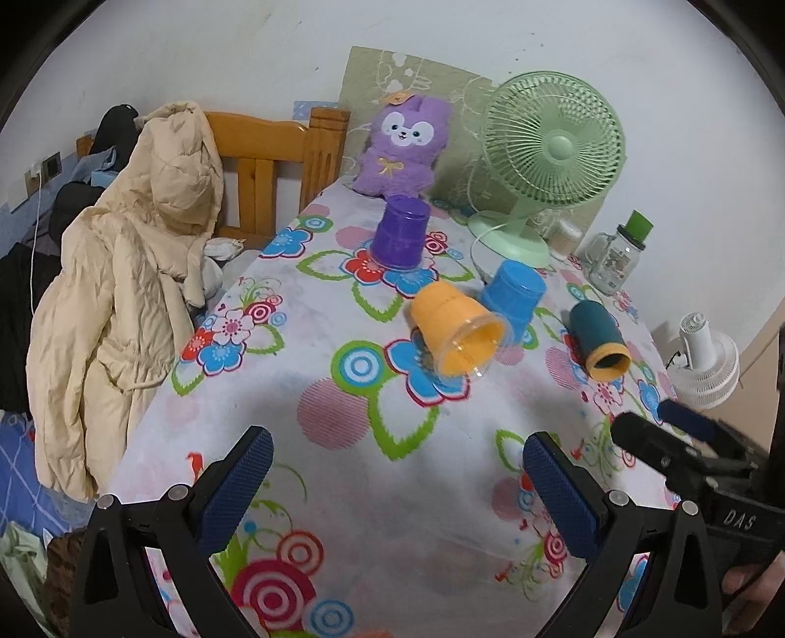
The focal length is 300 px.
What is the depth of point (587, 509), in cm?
6.1
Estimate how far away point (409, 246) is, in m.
0.340
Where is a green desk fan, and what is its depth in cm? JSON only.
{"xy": [550, 143], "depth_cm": 29.0}
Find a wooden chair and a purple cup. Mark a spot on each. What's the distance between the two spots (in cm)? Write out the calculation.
Wooden chair: at (268, 152), depth ≈ 49.3 cm
Purple cup: at (400, 238), depth ≈ 33.3 cm
Gap across the image ≈ 38.3 cm
Depth gap = 49.3 - 33.3 = 16.0 cm
Distance = √(gap across the image² + depth gap²) = √(38.3² + 16.0²) = 41.5 cm
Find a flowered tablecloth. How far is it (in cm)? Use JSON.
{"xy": [344, 432], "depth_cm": 21.7}
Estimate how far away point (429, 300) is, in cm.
26.9
